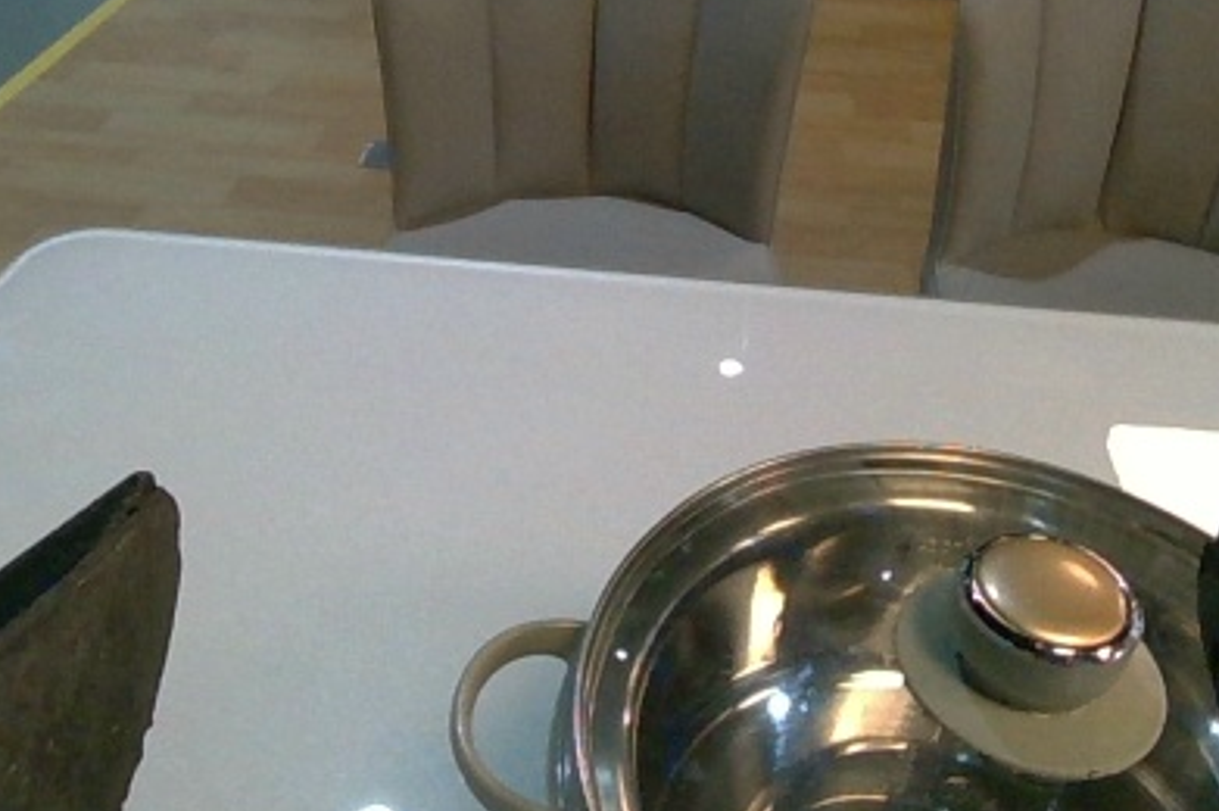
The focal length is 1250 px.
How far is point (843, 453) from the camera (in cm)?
42.2
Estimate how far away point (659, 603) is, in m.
0.380
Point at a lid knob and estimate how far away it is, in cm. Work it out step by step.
Pixel: (1049, 637)
Endpoints: (961, 623), (1142, 623)
Size in pixels = 1142 - 961 = 181 px
Physical size ≈ 4.5 cm
Distance from the camera = focal length × physical size / size in pixels = 1250 × 4.5 / 181 = 31.1 cm
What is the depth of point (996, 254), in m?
1.417
